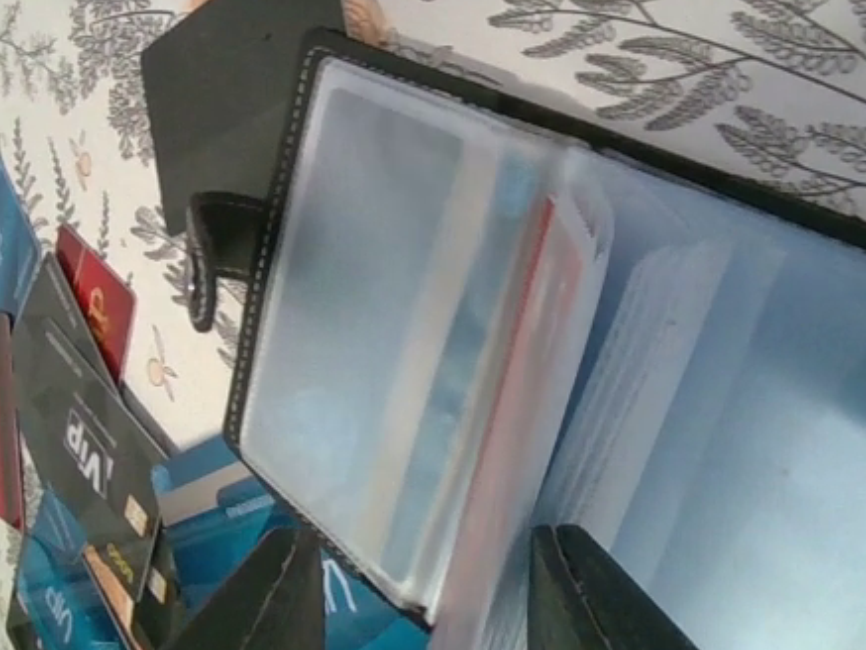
- If the card holder @ (851, 433) stays put, which way does the red card @ (104, 294) go to reach it, right or left? Return JSON.
- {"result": "right"}
- Someone wants to drag the blue VIP card @ (4, 250) to the card holder @ (851, 433). Do they drag it right or left in the picture? Return JSON.
- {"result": "right"}
- Judging by the image, which way, down or up, should the card holder @ (851, 433) go to reach the blue VIP card @ (4, 250)? Return JSON.
- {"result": "up"}
- If the camera-carrying gripper advances 120 mm, do the fingertips travel past the point even with the blue VIP card @ (4, 250)? Return JSON.
- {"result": false}
